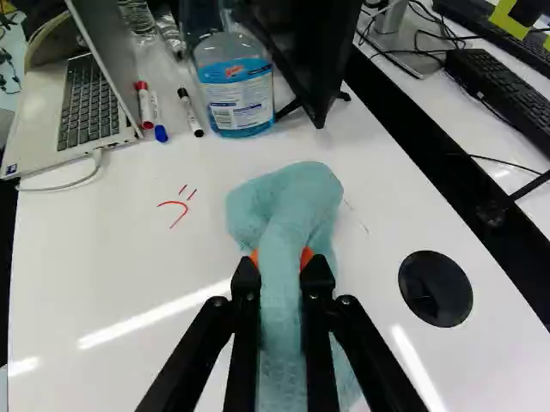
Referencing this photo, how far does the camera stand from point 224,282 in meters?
0.258

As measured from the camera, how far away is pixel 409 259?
0.268 m

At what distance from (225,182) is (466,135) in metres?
0.417

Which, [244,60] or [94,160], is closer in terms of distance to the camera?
[244,60]

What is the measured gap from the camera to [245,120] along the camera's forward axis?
32.0 cm

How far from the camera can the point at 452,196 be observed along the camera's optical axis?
0.316m

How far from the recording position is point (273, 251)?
129 millimetres

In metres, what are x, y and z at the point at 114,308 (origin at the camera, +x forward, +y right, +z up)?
(0.246, -0.204, -0.116)

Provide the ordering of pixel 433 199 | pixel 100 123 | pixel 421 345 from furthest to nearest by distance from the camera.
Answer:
1. pixel 100 123
2. pixel 433 199
3. pixel 421 345

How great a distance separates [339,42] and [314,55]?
37 millimetres

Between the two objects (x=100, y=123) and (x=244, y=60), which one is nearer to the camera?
(x=244, y=60)

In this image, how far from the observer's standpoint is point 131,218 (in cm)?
29.4

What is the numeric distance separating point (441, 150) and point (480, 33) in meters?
0.408

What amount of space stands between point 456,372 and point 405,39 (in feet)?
2.027

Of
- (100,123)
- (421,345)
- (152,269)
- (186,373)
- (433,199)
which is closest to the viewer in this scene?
(186,373)

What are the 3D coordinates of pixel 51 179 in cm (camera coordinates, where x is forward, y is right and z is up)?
(31.9, -37.0, 5.5)

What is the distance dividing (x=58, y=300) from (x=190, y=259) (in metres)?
0.169

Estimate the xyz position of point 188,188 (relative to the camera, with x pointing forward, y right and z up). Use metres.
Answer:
(0.314, -0.144, 0.039)

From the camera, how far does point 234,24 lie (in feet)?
0.749

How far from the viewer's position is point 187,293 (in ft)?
0.831

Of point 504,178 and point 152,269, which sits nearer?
point 152,269

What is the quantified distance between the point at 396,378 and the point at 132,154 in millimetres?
428

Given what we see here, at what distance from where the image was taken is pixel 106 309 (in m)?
0.246
